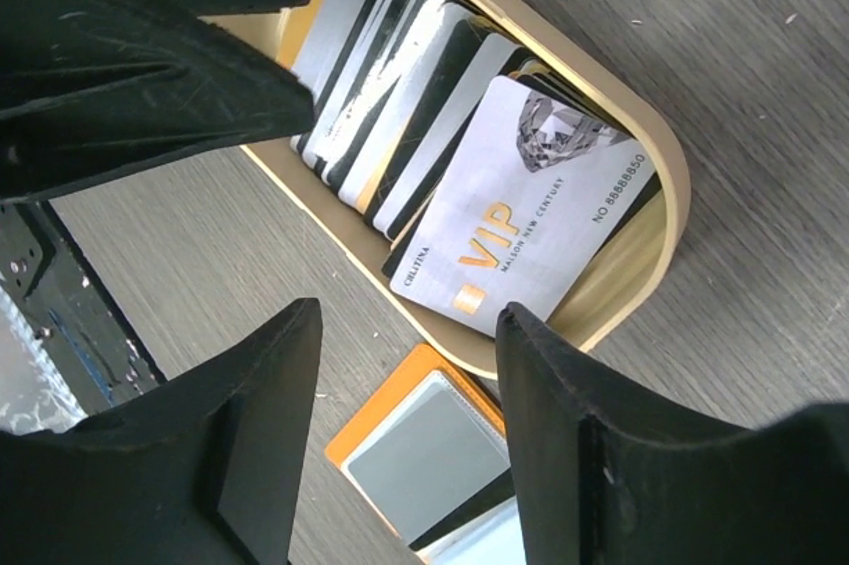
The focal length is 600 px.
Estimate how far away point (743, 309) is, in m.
0.196
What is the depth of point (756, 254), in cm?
18.9
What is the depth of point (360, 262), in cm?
21.8
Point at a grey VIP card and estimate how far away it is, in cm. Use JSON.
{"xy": [434, 25], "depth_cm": 19.3}
